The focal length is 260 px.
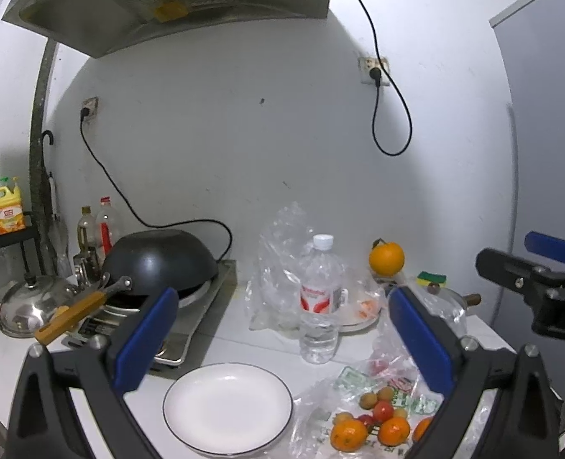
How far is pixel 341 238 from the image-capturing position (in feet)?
2.336

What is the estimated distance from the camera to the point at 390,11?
553 mm

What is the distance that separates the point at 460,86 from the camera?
23.14 inches

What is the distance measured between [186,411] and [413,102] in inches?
34.95

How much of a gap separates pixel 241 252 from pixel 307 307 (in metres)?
0.388

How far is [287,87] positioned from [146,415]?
0.801 meters

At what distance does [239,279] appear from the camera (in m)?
0.759

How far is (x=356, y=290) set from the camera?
0.497m

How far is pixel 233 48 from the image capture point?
623 millimetres

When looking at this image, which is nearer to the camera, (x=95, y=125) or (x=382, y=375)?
(x=382, y=375)

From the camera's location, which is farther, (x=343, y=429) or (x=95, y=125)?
(x=95, y=125)

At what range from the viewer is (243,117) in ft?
2.182

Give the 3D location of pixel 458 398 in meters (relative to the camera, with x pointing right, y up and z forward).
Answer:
(0.047, -0.046, 0.045)

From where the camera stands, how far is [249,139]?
0.677 metres

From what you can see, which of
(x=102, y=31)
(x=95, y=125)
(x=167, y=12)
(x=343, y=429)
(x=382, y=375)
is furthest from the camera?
(x=95, y=125)

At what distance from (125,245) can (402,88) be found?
2.777 feet

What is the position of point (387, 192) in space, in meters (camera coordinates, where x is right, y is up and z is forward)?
(0.298, 0.101, 0.678)

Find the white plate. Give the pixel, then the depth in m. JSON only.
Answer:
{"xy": [227, 406], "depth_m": 0.297}
